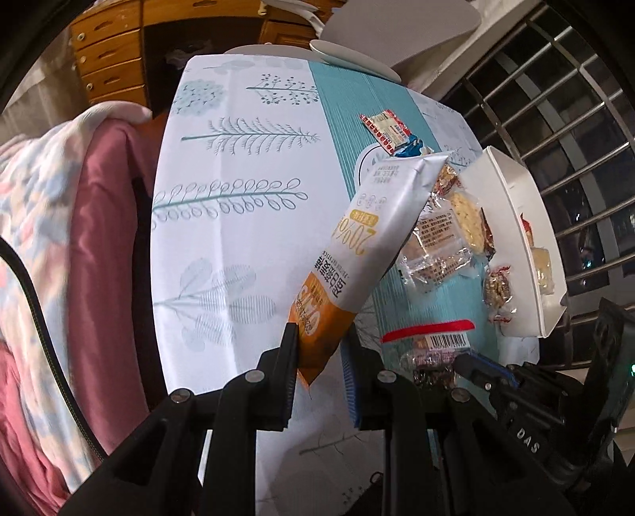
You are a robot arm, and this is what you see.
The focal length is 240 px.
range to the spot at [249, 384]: 2.9 inches.
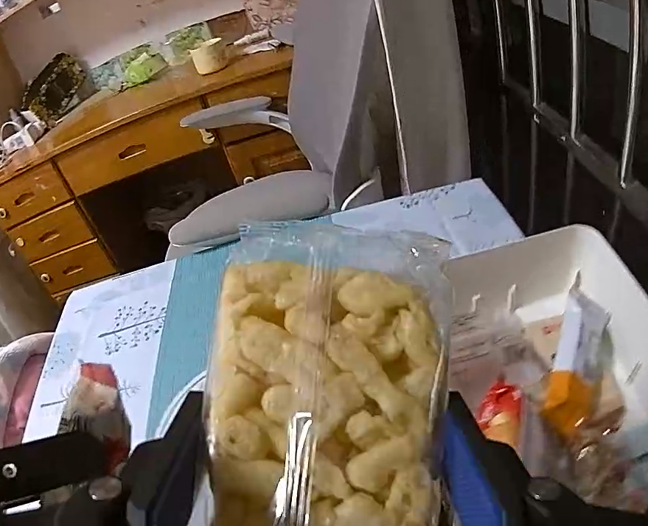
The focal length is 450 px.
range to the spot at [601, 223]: 20.4 inches.
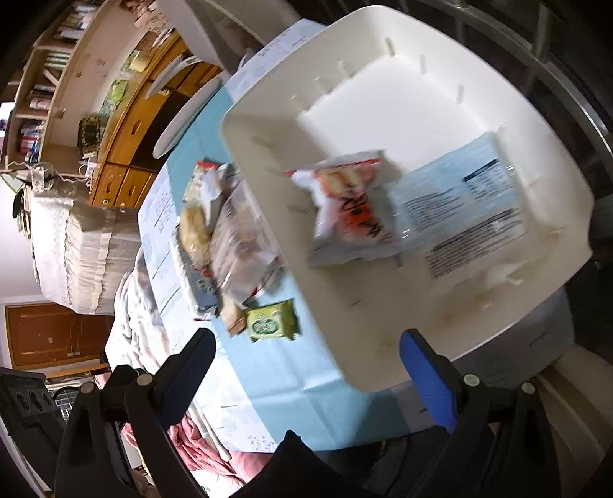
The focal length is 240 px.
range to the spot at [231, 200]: 9.7 inches.
